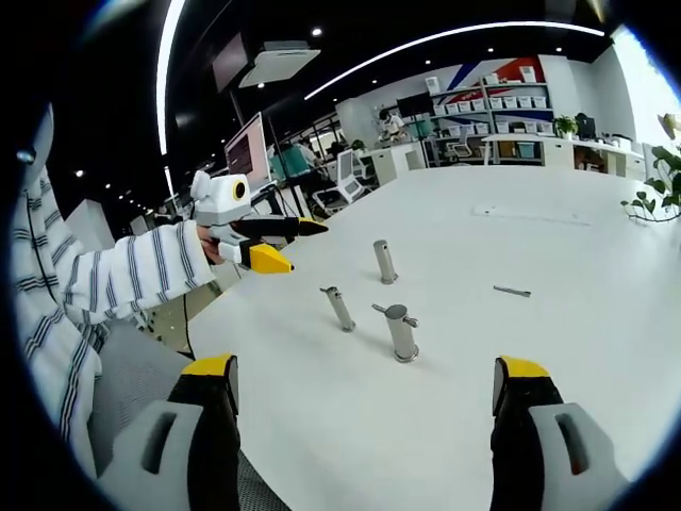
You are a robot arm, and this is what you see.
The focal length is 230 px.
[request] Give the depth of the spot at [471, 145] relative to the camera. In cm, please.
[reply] 383.6 centimeters
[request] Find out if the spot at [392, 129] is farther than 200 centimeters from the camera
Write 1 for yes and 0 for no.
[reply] 1
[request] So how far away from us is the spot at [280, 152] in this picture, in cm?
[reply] 170.7 centimeters
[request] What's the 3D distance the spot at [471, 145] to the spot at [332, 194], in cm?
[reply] 351.7 centimeters
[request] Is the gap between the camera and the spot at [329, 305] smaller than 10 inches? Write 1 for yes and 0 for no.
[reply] 0
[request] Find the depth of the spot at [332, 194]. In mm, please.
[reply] 2354 millimeters
